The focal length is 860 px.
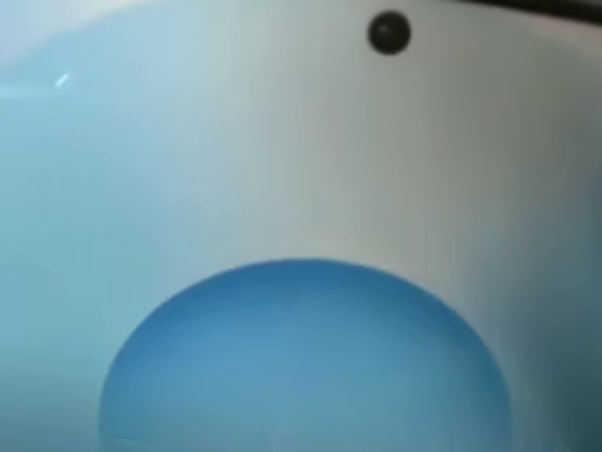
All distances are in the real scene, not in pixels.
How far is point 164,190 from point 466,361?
0.110 ft

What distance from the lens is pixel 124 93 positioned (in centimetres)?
7.2

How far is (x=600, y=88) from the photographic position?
0.240 feet

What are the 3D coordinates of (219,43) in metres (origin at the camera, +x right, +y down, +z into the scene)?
(-0.007, -0.015, 0.070)

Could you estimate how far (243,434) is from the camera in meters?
0.086

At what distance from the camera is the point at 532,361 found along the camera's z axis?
84 mm

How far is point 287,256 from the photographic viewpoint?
0.255 ft

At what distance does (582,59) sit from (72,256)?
0.048 metres

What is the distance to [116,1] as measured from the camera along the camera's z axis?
0.226ft

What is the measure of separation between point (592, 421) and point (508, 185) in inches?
1.15

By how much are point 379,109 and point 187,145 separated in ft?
0.055

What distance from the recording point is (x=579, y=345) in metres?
0.084

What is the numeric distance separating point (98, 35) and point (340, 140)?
0.071 feet

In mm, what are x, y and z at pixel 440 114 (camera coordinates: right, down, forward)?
(12, -10, 73)

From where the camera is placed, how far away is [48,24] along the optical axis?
69 millimetres

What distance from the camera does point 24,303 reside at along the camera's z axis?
3.12 inches

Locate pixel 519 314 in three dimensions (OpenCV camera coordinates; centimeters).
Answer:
(2.1, 0.8, 8.2)

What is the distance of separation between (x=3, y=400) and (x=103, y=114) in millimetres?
31
